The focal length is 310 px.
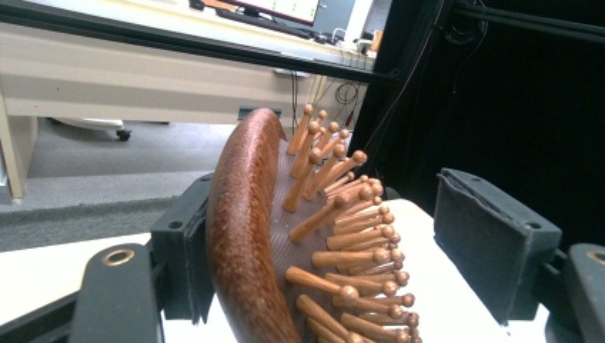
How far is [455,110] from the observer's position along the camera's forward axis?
133.3cm

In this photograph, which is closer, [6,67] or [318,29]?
[6,67]

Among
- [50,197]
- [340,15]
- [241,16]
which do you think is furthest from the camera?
[340,15]

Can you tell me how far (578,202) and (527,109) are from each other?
351 millimetres

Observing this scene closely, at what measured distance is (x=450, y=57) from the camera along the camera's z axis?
4.199 ft

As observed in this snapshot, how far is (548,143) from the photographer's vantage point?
3.467 ft

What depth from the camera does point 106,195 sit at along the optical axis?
1.250 m

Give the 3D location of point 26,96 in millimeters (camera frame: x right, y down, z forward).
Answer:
(-897, -243, 996)

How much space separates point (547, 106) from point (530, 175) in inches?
9.64

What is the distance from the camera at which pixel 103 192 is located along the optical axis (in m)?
1.255

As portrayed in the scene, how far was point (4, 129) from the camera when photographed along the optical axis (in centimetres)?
100.2

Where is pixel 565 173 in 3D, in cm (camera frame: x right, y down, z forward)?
(87.6, 0.7, 102.4)

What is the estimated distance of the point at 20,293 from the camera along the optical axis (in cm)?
25.4

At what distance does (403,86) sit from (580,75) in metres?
0.551

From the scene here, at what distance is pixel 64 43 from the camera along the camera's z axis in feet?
3.154

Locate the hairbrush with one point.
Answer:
[246, 229]

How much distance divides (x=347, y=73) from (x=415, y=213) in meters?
0.773

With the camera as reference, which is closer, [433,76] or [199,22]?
[199,22]
